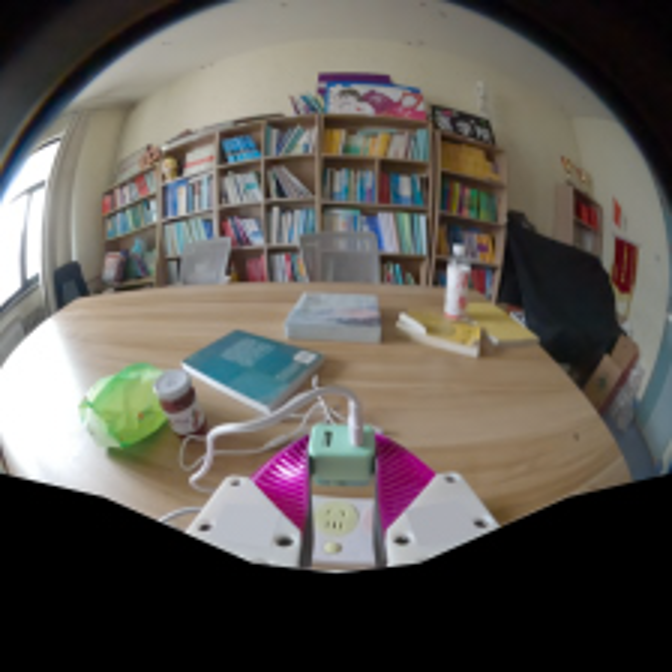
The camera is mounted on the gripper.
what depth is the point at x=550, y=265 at 1.45m
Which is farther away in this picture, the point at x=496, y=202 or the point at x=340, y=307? The point at x=496, y=202
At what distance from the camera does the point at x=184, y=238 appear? 1.80m
